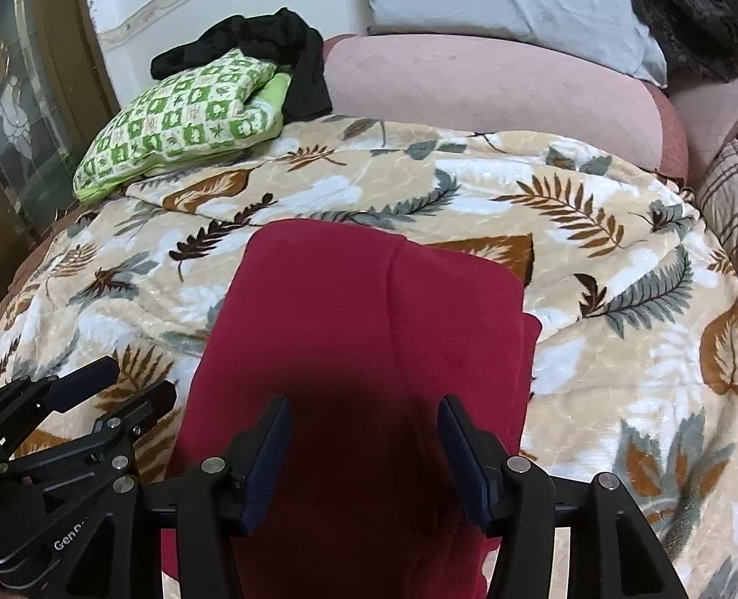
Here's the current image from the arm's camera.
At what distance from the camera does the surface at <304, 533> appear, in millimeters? 111 millimeters
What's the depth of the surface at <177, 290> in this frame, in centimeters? 29.8 centimeters
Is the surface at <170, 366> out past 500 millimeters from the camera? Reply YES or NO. NO
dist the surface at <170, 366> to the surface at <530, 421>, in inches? 10.9 inches
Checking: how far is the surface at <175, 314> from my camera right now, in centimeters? 27.3 centimeters
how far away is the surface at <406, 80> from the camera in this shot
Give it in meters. 0.444 meters
